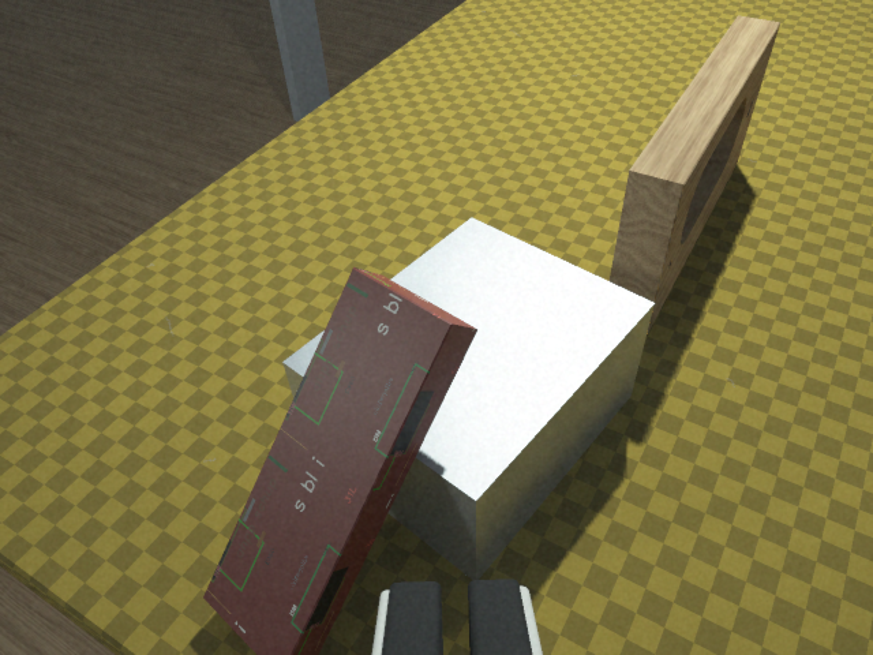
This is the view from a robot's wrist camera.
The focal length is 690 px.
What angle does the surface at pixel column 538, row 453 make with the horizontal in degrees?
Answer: 90
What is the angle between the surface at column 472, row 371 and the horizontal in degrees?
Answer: 0
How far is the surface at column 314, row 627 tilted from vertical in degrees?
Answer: 1
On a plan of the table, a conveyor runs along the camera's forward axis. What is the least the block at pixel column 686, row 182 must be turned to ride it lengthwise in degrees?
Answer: 33
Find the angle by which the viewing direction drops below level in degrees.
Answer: 45
